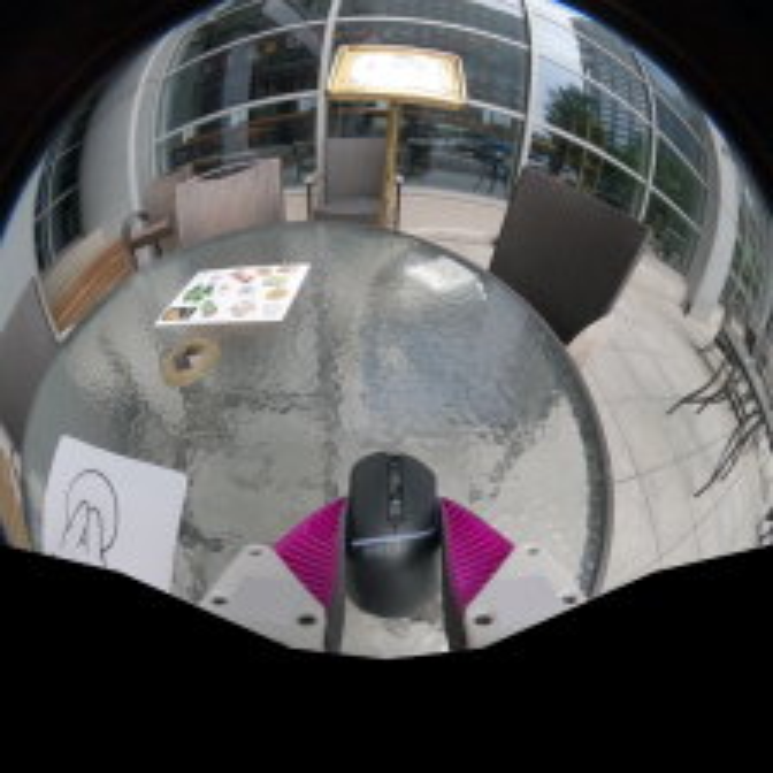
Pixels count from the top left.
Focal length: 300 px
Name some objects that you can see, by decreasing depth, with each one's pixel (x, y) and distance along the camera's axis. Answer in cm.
1. black metal chair: [495, 167], 215.2 cm
2. black metal chair: [419, 150], 211.8 cm
3. gray patio chair: [353, 167], 181.7 cm
4. gray patio chair: [232, 198], 96.9 cm
5. gray patio chair: [571, 253], 76.9 cm
6. sticker sheet: [246, 291], 38.8 cm

